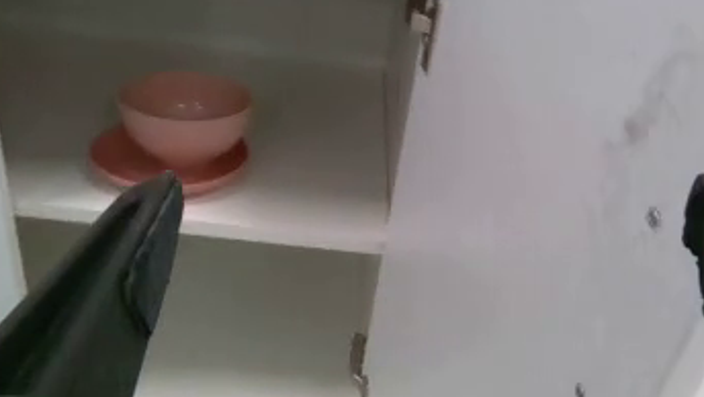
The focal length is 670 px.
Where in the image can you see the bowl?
(185,117)

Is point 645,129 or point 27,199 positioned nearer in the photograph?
point 645,129

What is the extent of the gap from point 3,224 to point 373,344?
0.379 meters

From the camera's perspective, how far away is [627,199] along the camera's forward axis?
262 millimetres

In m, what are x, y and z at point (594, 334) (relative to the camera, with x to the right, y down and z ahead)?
(0.106, 0.060, 0.284)

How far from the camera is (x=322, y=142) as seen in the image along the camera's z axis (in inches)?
32.19

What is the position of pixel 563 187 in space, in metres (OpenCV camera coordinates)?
(0.102, -0.005, 0.314)

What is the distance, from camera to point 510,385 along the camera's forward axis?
366 mm

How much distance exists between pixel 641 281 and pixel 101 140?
0.627m

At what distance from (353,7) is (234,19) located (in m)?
0.182

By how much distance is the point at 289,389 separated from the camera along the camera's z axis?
33.12 inches

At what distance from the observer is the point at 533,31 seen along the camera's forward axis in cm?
34.8

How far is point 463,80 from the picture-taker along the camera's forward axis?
455 mm

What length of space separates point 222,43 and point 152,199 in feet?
3.172

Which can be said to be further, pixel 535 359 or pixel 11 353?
pixel 535 359

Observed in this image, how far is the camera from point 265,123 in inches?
33.16

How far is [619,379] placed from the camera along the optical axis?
0.863 ft

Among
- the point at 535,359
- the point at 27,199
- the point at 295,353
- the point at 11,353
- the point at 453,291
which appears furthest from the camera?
the point at 295,353
